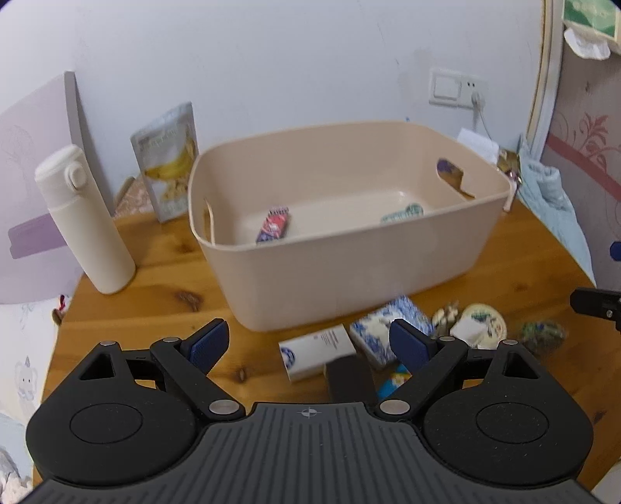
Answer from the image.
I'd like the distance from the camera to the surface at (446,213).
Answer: 19.5 cm
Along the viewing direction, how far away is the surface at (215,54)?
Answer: 44.2 cm
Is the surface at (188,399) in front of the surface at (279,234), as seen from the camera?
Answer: yes
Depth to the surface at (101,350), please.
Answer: 7.7 cm
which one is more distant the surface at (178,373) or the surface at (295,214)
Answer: the surface at (295,214)
